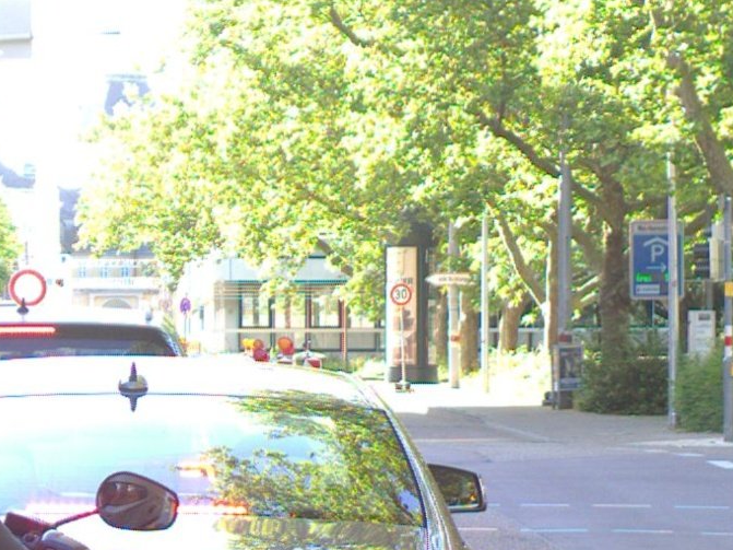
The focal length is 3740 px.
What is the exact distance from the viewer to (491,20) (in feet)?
232

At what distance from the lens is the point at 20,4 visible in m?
51.7

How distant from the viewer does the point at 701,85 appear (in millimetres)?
56658

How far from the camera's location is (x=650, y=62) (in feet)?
183

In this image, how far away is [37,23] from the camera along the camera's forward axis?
51931 mm

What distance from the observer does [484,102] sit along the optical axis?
7278 cm

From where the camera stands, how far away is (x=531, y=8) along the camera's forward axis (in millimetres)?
69637

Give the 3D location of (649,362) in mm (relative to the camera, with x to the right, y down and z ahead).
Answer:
(5371, 1653, 71455)

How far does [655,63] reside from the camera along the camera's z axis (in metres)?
56.0

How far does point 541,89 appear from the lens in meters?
70.1
